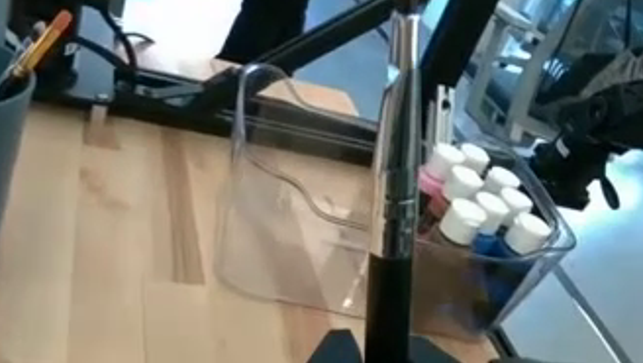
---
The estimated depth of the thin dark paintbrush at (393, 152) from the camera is 0.09 meters.
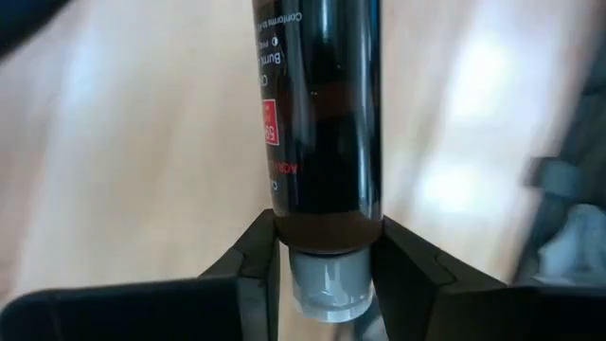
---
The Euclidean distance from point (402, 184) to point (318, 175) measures 0.13 meters.
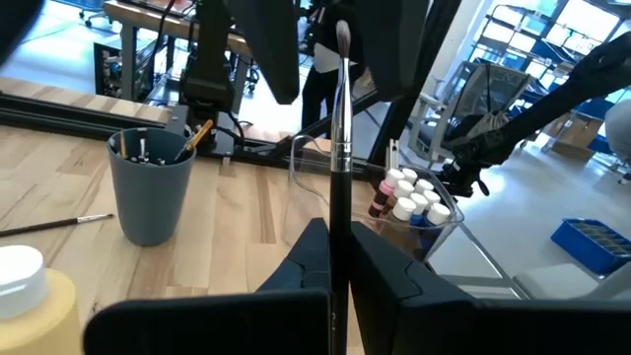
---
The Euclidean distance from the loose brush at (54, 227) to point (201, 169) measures 0.23 meters.
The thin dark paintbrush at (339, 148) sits 0.10 meters from the camera.
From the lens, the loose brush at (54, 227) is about 0.36 meters away.
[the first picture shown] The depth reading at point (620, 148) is 0.75 meters.
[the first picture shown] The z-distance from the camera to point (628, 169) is 3.96 meters.
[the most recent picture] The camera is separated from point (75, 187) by 0.43 meters.
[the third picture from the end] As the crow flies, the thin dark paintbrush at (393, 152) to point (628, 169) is 4.32 meters.
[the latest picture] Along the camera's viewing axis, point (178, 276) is 0.36 meters out.
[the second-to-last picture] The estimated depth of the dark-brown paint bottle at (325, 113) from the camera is 0.07 meters.
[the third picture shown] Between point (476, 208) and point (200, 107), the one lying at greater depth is point (476, 208).
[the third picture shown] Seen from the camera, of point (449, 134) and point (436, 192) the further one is point (449, 134).
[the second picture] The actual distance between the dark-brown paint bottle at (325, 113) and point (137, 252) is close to 0.12 meters.
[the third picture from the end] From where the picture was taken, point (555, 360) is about 1.99 meters away.
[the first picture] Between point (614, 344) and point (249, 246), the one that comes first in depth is point (249, 246).
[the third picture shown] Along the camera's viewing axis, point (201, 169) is 0.55 meters out.
